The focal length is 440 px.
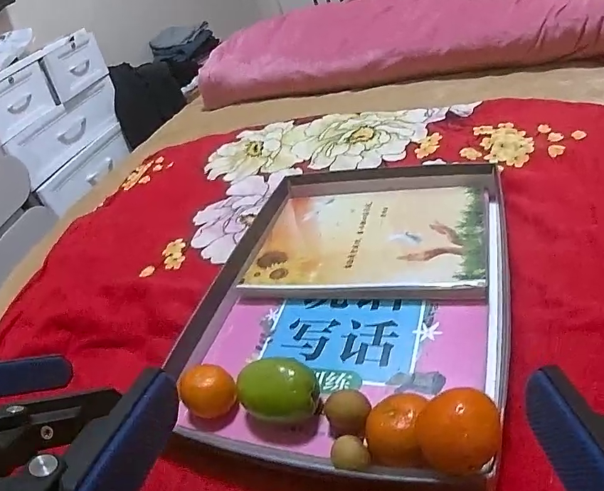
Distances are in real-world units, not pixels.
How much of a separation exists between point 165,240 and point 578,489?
0.471 meters

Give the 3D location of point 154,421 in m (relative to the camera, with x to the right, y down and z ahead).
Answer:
(-0.038, 0.044, 0.099)

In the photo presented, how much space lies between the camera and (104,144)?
1524mm

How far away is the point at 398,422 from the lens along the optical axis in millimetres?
209

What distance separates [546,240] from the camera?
12.23 inches

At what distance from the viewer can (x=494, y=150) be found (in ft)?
1.419

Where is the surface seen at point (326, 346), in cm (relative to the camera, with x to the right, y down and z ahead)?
(1.7, 7.3, 30.7)

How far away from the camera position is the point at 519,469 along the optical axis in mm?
191

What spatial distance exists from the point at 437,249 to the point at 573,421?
0.272 m

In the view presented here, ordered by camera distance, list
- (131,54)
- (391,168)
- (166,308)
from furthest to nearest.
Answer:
(131,54) > (391,168) > (166,308)

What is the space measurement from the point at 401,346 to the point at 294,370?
79 mm

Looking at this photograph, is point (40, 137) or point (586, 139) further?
point (40, 137)

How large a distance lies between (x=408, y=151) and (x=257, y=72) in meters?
0.469

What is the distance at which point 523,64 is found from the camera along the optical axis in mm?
632

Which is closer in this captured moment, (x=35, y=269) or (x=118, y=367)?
(x=118, y=367)

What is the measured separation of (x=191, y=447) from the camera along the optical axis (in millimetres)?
270

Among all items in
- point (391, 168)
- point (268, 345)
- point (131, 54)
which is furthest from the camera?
point (131, 54)

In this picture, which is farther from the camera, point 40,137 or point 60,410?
point 40,137

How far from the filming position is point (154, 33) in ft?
7.267

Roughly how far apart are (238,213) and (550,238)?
0.327m

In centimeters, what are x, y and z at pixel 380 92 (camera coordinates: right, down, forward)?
(12.9, -25.9, 69.9)

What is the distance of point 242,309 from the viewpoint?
0.368m

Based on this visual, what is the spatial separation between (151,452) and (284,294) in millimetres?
264
